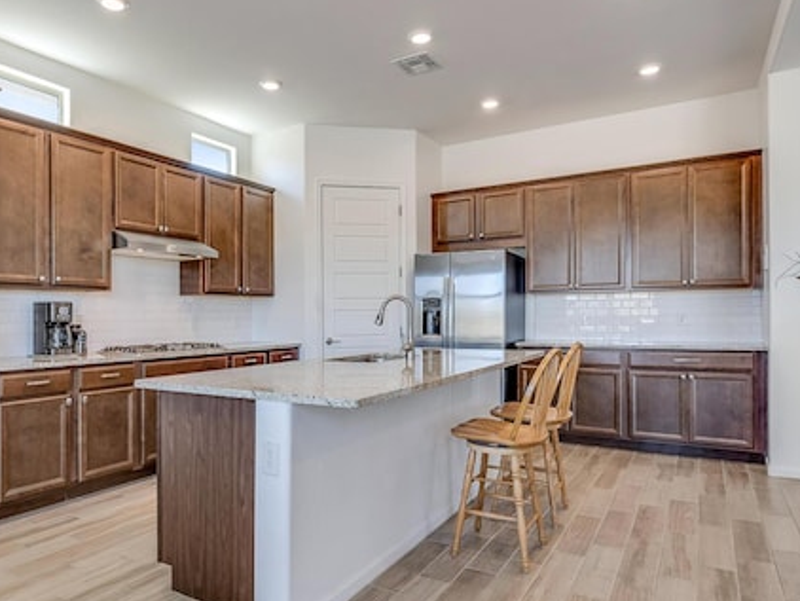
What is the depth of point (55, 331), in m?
3.934
